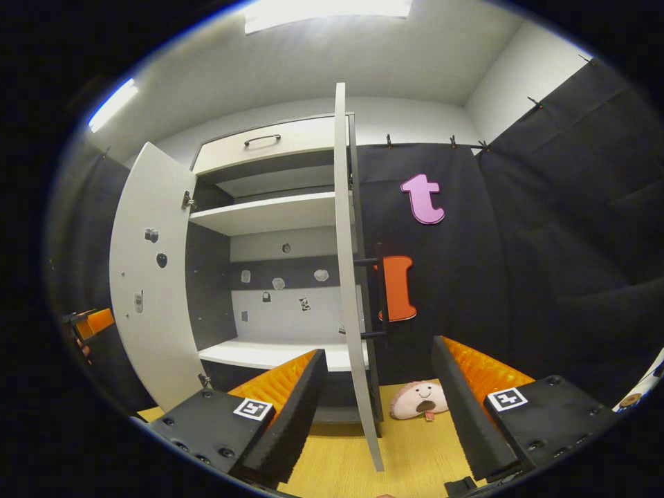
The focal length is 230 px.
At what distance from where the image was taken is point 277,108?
1954 millimetres

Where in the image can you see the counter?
[344,464]

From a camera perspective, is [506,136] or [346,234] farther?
[506,136]

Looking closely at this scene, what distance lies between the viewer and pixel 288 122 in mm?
624

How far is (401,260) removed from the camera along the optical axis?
3.192 ft

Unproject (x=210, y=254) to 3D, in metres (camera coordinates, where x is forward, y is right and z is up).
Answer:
(0.737, -0.454, -0.018)

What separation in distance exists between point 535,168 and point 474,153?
0.495 meters

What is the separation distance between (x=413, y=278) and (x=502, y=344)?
1.989 feet

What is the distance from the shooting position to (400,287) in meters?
0.953

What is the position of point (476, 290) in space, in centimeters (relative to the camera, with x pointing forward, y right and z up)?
(84.2, 65.6, -21.6)

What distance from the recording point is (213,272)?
739 millimetres

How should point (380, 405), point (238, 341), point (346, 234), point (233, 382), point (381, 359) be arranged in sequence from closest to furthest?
point (346, 234)
point (380, 405)
point (233, 382)
point (238, 341)
point (381, 359)

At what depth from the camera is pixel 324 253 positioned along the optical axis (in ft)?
2.695

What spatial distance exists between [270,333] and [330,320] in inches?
10.01

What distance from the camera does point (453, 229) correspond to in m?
0.940

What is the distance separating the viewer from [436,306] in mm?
891

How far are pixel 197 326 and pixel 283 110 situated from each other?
239.5cm

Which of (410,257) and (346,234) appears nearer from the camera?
(346,234)
